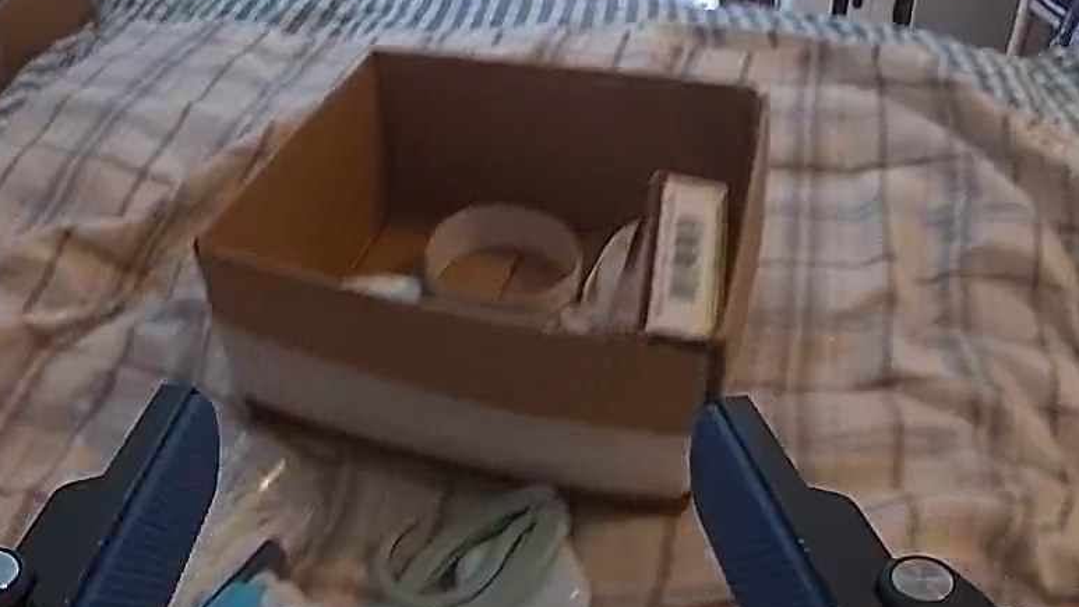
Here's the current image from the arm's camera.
Q: Can I get the width of the cardboard box at (415, 138)?
a) 224 mm
b) 132 mm
A: a)
Q: what is distance between the cardboard box at (415, 138) and the plaid blanket at (1074, 359)
a) 569 mm
b) 400 mm
c) 1153 mm
d) 810 mm
A: b)
Q: What's the camera's distance to the cardboard box at (415, 138)?
a) 108 mm
b) 233 mm
c) 50 mm
d) 501 mm
A: d)
